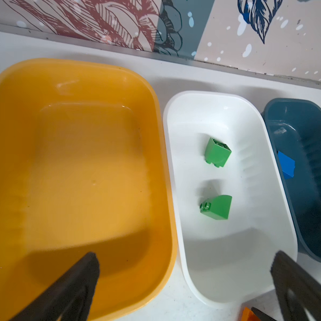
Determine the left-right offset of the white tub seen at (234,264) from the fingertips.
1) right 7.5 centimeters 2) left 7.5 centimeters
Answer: 1
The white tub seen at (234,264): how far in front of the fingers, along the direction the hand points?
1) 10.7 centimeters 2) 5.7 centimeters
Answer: 1
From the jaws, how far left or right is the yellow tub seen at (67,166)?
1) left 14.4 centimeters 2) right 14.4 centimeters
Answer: 1
